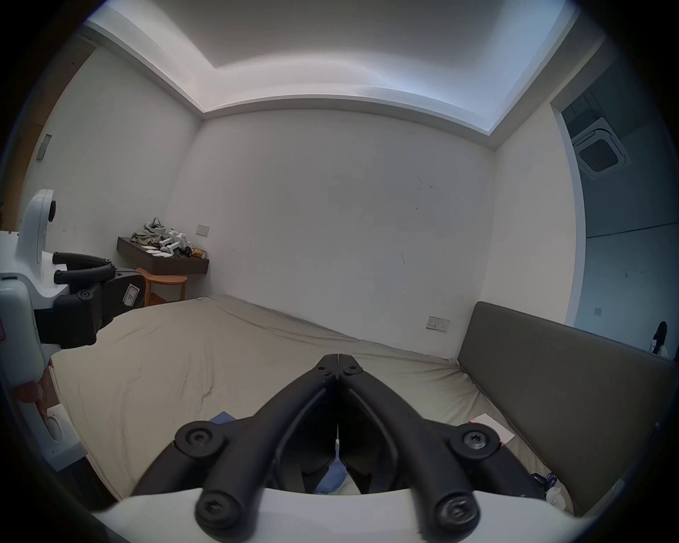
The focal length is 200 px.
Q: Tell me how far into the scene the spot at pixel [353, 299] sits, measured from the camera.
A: 143.4 centimetres
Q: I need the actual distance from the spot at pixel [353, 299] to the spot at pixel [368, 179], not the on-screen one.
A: 91.1 centimetres
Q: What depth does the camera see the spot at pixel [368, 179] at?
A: 141.3 centimetres
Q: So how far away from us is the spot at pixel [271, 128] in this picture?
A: 152.5 centimetres
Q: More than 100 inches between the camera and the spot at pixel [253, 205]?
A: no
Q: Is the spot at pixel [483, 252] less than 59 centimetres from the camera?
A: no
